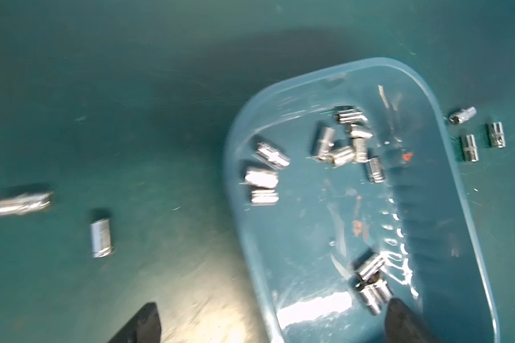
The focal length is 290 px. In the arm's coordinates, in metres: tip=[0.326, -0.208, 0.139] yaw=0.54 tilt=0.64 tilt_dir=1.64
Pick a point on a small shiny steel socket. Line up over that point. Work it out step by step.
Small shiny steel socket: at (463, 115)
Where the gripper would land: (221, 219)
Gap right in the picture: about 0.239 m
Gap up in the picture: about 0.082 m
Picture right, in the arm's axes = (cos(yaw), sin(yaw)) = (cos(0.54), sin(0.54)) = (0.858, 0.514)
Picture up, in the arm's axes = (-sin(yaw), cos(yaw)) = (-0.514, 0.858)
Move = gap right * picture right + gap up * picture up = 0.239 * (0.858, 0.514) + 0.082 * (-0.514, 0.858) = (0.163, 0.193) m
Target = tip + move = (0.326, -0.208) + (0.163, 0.193) = (0.489, -0.015) m
Length of the move = sqrt(0.163^2 + 0.193^2) = 0.253 m
Lined up already (within 0.02 m)? 0.253 >= 0.02, so no
